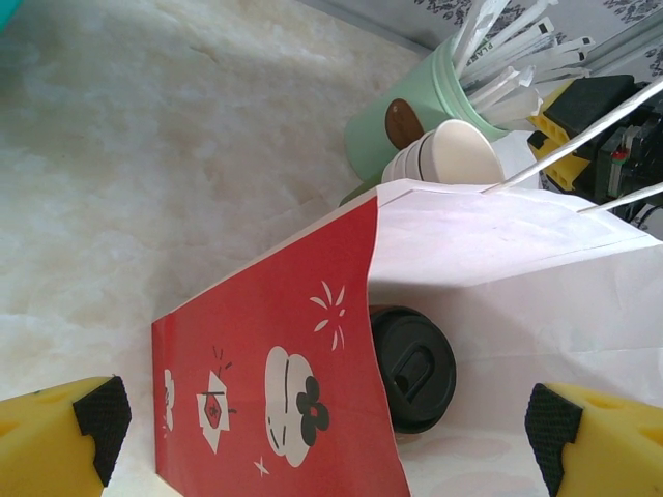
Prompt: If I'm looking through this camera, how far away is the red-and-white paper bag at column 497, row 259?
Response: 243 millimetres

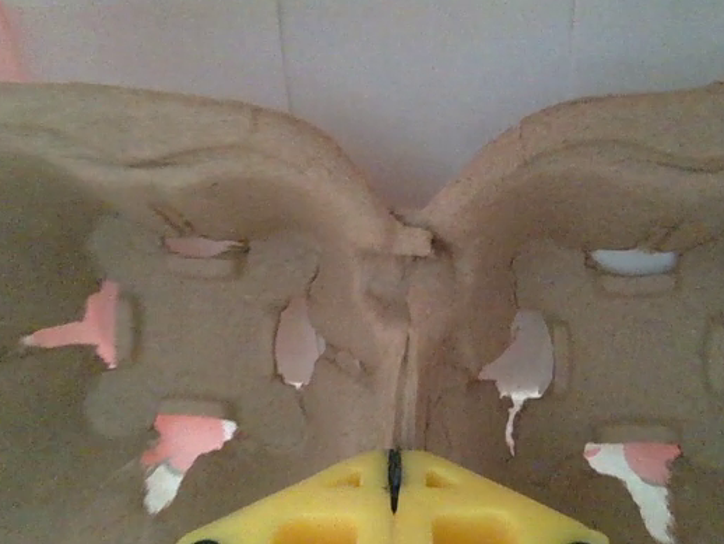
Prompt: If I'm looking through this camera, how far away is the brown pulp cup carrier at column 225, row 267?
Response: 133 millimetres

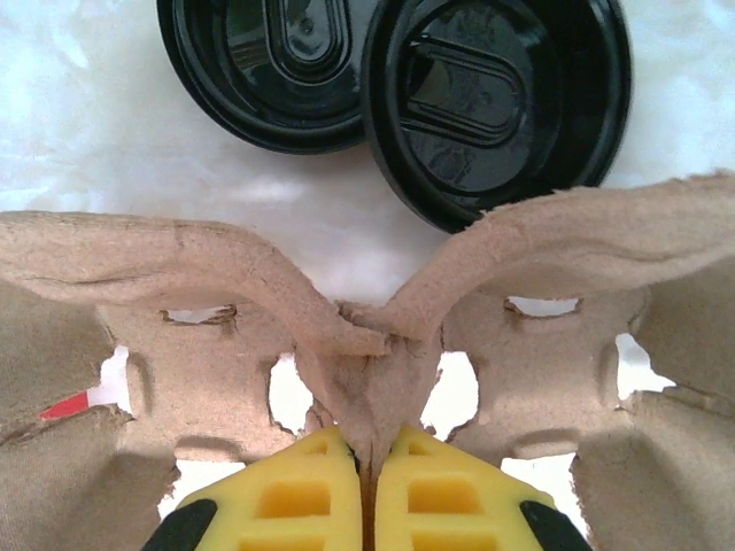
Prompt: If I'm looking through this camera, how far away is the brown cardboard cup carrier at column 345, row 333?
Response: 75 millimetres

